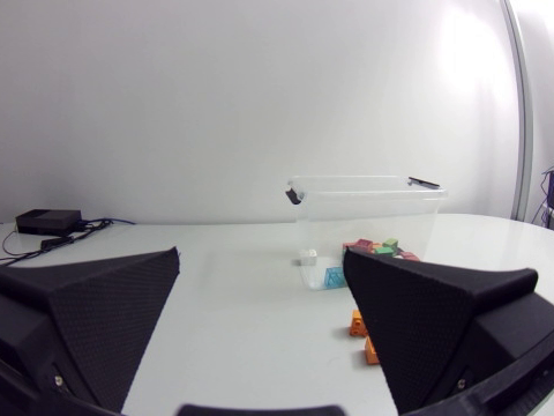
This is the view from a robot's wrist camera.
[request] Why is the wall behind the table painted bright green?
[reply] The wall isn't green; it's white or pale grey.
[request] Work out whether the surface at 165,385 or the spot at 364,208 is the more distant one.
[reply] The spot at 364,208.
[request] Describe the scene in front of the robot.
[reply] Two dark gripper fingers reach over a white table in front of a plain pale wall. A clear plastic bin stands on the right with small colourful blocks in it, and a couple of orange blocks lie near the right finger. A black box with dark cables sits at the far left.
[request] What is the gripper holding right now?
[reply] Nothing, it's empty
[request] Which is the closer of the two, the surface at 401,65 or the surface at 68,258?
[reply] The surface at 68,258.
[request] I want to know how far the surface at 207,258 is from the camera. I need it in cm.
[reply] About 55.7 centimeters.
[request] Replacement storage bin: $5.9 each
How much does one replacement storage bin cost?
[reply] $5.9
